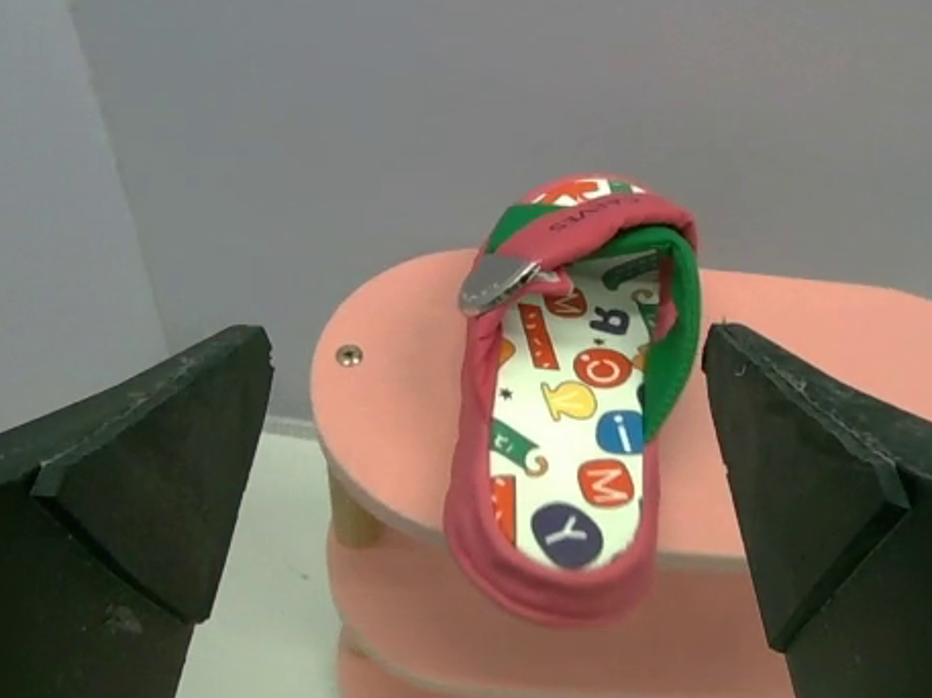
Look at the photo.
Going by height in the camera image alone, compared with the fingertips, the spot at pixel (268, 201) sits higher.
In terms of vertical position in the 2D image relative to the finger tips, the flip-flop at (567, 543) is further down.
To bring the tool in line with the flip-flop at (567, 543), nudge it right.
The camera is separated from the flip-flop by 28 cm.
